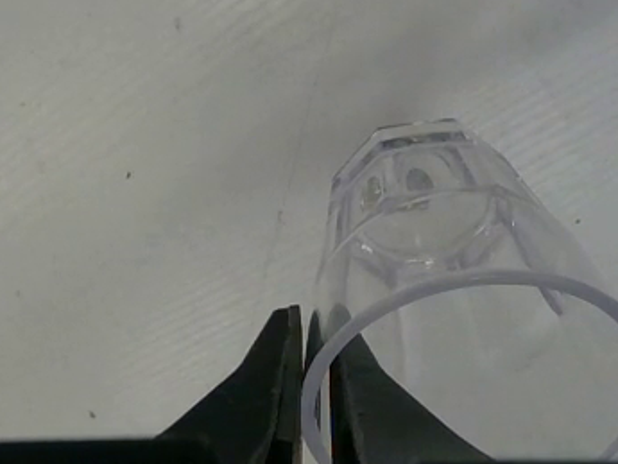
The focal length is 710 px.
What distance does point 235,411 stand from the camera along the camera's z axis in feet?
0.306

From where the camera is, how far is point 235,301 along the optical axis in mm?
275

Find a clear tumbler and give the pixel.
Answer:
[450, 264]

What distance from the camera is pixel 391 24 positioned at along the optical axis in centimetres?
23.1

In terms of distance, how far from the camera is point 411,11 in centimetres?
23.0

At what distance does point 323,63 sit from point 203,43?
0.136ft

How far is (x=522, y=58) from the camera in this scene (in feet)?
0.762

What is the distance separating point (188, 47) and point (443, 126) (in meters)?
0.091

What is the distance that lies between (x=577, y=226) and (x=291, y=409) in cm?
18.3

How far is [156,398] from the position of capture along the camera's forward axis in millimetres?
294

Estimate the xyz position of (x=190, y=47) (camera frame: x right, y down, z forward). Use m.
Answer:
(-0.040, -0.063, 0.240)

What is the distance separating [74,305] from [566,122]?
0.649 feet

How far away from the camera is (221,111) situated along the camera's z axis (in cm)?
24.7

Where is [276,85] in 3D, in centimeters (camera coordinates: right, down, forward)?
(-1.1, -5.1, 24.2)

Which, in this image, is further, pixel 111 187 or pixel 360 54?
pixel 111 187

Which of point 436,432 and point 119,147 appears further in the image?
point 119,147

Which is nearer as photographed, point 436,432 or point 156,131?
point 436,432

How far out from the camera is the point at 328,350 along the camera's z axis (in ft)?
0.403
